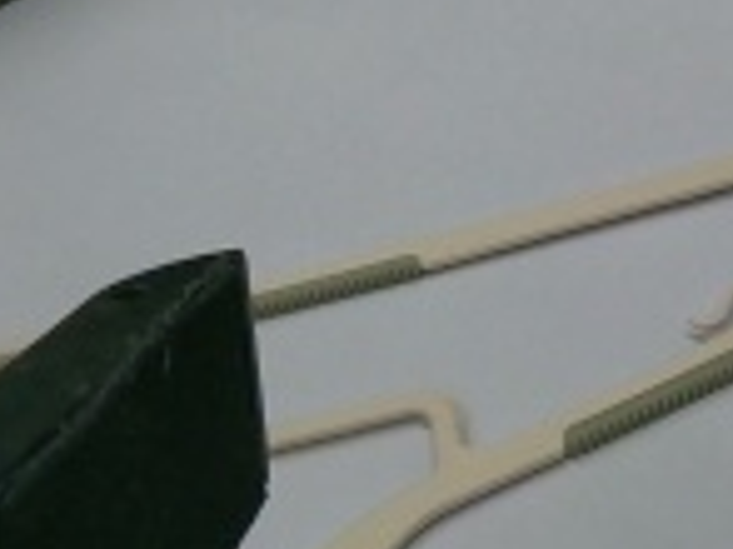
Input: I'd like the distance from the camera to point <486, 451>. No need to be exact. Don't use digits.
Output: twenty-four centimetres
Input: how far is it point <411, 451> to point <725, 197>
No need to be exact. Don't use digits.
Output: eleven centimetres
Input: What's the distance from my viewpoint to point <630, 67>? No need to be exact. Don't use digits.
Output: thirty-five centimetres
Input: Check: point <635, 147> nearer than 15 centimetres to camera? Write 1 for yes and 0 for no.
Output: 0
